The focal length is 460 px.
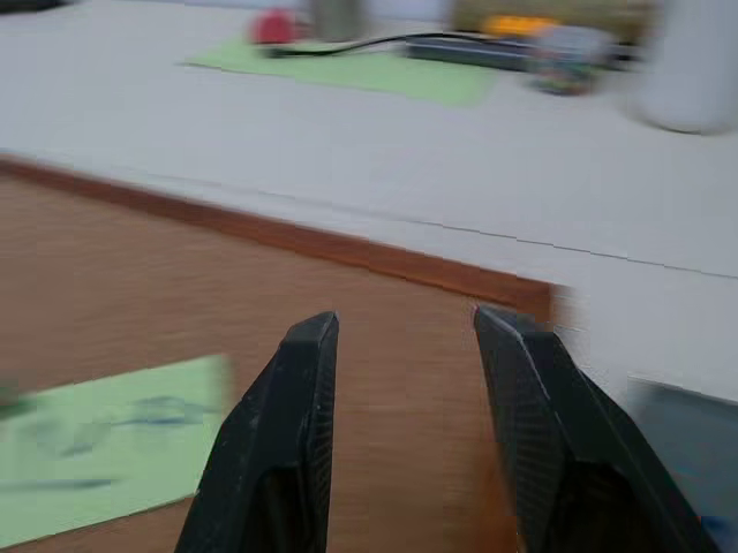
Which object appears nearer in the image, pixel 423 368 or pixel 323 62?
pixel 423 368

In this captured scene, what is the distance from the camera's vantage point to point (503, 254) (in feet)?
0.74

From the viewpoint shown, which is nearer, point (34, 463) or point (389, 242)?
point (34, 463)

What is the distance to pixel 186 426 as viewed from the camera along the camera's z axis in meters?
0.15

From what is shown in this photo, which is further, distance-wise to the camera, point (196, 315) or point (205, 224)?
point (205, 224)

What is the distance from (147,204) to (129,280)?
0.06m

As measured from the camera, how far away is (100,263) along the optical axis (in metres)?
0.21

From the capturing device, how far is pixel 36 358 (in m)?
0.17

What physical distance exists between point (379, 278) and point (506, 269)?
0.211 feet

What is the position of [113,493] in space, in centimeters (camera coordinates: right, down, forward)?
(-7.4, 6.4, 13.3)

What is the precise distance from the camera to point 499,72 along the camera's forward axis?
413mm

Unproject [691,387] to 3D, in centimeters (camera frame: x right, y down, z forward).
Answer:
(12.0, 4.0, 16.6)

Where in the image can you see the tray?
[692, 451]

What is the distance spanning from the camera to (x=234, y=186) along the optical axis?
27.2 centimetres

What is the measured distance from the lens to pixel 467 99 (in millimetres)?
367

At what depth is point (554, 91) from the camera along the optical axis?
0.37 meters

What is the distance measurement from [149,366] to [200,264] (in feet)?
0.18

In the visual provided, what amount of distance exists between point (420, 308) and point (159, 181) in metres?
0.19
